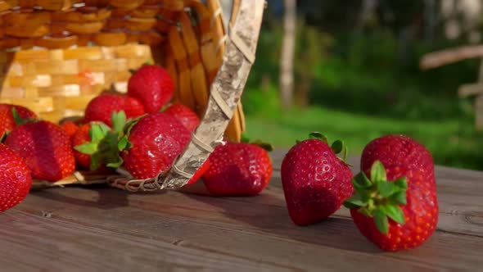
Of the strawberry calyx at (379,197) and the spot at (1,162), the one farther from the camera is the spot at (1,162).
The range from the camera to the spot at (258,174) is 0.572 m.
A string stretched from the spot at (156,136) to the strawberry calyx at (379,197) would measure 0.156 m.
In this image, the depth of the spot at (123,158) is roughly 0.565 m.
